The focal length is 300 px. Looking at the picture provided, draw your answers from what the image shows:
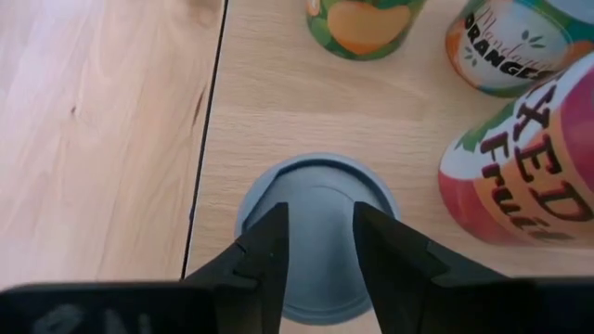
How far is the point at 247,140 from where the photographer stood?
0.535 ft

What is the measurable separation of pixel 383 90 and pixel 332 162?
71mm

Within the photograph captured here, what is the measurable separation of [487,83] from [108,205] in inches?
9.50

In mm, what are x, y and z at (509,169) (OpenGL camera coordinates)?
(75, -1, -106)

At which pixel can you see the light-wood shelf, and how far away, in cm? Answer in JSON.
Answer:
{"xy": [269, 102], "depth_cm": 16.9}

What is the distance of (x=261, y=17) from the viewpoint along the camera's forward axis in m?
0.183

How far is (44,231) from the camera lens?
19.4cm

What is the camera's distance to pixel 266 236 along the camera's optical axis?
0.078 m

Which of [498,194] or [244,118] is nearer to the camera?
[498,194]

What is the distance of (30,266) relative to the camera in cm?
18.9

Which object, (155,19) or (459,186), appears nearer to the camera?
(459,186)

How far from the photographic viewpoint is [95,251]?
0.628 feet

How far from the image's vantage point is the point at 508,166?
0.106 m

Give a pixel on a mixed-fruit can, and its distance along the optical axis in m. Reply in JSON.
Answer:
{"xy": [529, 176], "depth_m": 0.098}

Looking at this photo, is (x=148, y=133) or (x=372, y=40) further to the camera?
(x=148, y=133)

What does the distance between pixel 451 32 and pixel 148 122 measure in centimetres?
20.2

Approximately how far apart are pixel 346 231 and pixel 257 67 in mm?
107

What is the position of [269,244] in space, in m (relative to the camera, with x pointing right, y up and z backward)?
(-0.006, -0.019, -0.073)

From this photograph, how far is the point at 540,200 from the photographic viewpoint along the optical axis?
0.320 feet
